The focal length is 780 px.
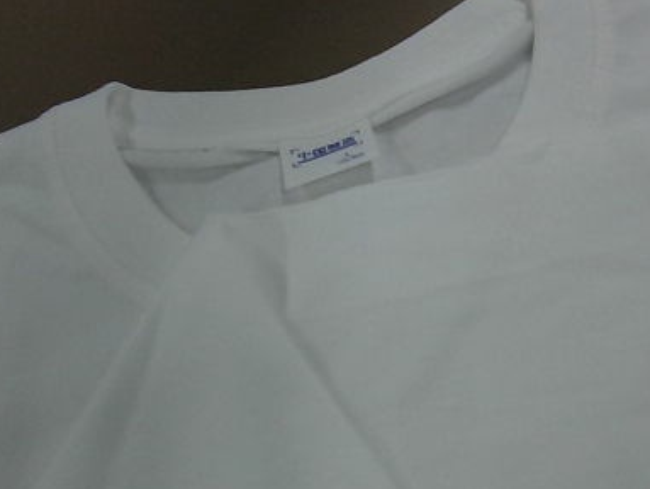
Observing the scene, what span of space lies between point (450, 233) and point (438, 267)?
0.039 feet

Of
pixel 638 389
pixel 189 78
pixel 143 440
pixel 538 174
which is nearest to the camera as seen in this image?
pixel 638 389

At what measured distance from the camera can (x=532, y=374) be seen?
193 mm

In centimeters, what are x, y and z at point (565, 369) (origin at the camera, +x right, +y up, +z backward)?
(6.0, -3.1, -19.2)

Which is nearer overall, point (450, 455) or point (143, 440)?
point (450, 455)

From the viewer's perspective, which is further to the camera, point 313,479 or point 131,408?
point 131,408

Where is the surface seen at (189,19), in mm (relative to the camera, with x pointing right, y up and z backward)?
(-53, 88, -313)

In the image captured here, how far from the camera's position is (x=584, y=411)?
0.185 meters

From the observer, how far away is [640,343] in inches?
7.52

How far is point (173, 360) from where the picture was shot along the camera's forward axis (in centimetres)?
21.9

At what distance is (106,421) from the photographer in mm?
212

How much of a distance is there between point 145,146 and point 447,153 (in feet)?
0.338

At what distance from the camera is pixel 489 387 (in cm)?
19.4

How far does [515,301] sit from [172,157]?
12.6 centimetres

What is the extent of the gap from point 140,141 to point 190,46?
0.167ft

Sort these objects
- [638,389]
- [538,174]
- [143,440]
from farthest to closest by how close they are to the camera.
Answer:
[538,174]
[143,440]
[638,389]

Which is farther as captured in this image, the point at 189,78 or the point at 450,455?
the point at 189,78

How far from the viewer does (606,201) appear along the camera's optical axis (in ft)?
0.714

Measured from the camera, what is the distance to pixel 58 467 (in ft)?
0.682

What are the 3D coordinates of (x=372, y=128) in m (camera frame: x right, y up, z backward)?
(0.016, 0.038, -0.255)

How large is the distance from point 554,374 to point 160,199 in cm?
13.7

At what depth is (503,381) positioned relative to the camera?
19.4 cm

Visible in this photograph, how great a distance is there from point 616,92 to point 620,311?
8.0cm
